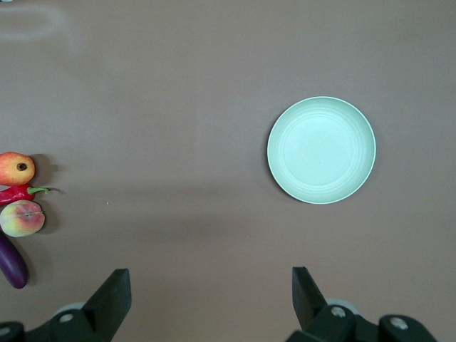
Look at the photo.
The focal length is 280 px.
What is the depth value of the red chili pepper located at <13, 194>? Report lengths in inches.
23.9
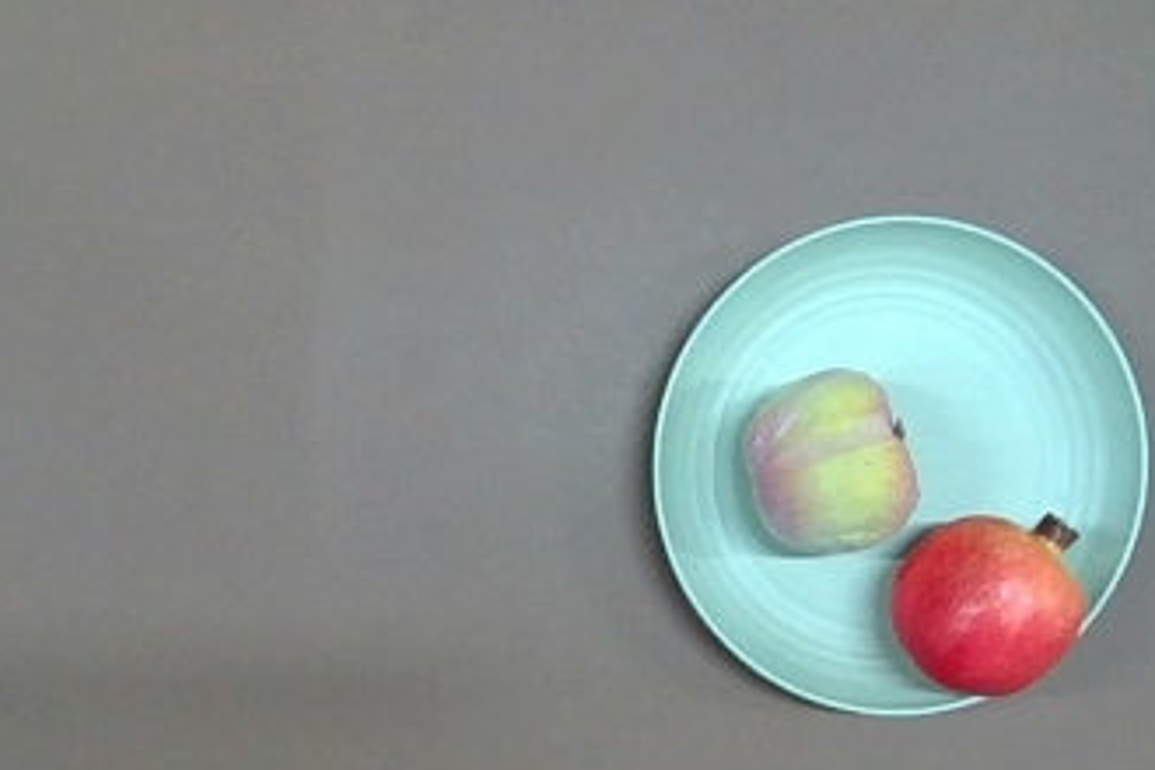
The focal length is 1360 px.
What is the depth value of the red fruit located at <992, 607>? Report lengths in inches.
22.5
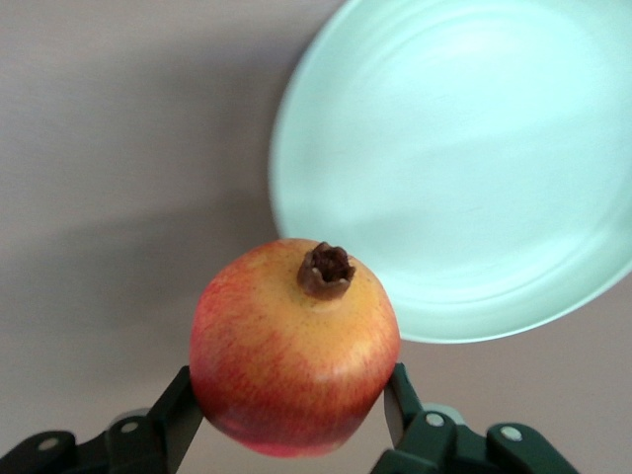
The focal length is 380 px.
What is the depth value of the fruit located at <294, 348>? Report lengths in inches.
4.4
